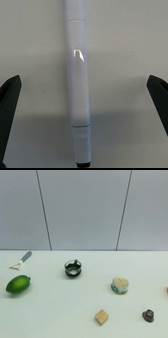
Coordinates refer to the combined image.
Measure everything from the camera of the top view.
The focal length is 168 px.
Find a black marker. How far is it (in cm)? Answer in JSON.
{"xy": [77, 84], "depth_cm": 14.4}
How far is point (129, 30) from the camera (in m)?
0.141
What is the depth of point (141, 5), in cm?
13.8
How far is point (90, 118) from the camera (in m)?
0.150
